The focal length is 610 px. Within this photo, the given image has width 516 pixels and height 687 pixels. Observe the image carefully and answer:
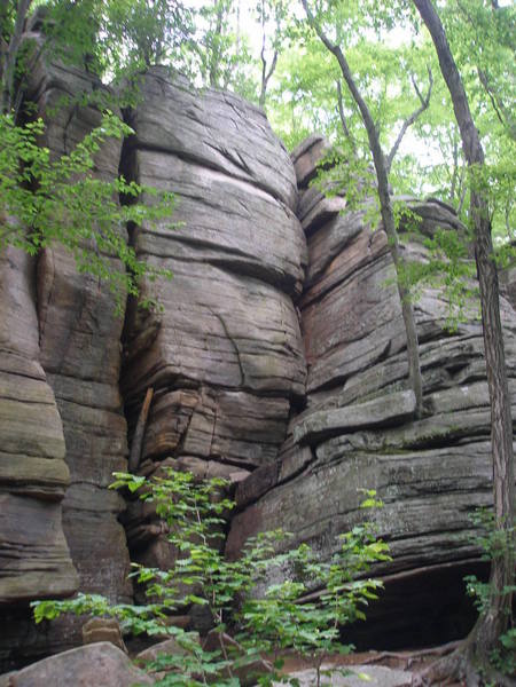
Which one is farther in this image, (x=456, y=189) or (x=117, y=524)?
(x=456, y=189)

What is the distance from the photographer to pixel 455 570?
346 inches

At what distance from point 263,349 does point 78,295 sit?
430 cm

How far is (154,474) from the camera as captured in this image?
12.2 metres

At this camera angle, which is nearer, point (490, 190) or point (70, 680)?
point (70, 680)

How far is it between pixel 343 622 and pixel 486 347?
5.00 meters

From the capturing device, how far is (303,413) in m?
13.8

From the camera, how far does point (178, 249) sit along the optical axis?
1427 cm

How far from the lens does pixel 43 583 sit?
902cm

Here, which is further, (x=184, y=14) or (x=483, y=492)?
(x=184, y=14)

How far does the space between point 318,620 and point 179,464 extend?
7.58 meters

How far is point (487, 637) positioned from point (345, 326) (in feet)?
27.4

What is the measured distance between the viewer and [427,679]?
752cm

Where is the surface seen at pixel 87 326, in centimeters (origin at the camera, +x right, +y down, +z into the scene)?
(-368, -36, 1308)

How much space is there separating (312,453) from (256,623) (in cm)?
651

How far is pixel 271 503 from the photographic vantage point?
1140cm

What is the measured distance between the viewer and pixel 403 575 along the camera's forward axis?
8.72 meters

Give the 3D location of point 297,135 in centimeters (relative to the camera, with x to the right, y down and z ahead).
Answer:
(169, -891, 2591)

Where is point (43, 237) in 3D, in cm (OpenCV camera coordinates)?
(-460, -227, 1294)

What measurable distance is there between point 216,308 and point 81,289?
300 centimetres

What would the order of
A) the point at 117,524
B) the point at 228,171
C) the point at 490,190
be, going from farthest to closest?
the point at 228,171, the point at 117,524, the point at 490,190

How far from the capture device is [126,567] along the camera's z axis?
11.3m

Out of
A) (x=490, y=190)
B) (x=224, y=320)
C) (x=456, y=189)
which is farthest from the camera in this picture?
(x=456, y=189)
